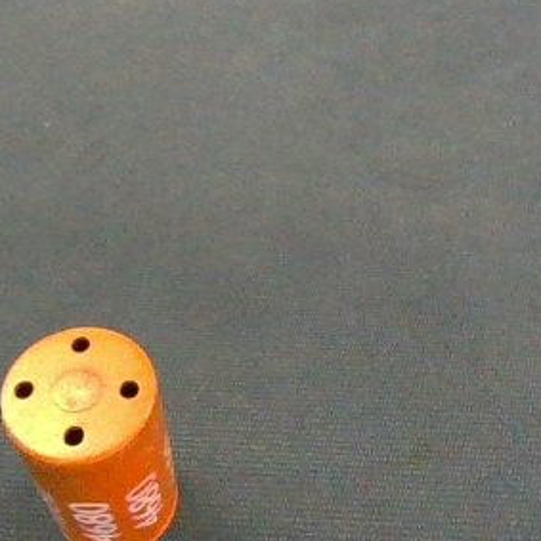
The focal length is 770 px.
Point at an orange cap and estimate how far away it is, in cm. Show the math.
Location: (81, 406)
Endpoints: (25, 461), (164, 426)
Apparent span = sqrt((164 - 25)^2 + (461 - 426)^2) = 143 px
Real span: about 4.1 cm
Distance = focal length * real span / apparent span = 770 * 4.1 / 143 = 22.1 cm
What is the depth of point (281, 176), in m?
0.402
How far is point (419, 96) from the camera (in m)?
0.448
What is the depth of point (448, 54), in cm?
47.8
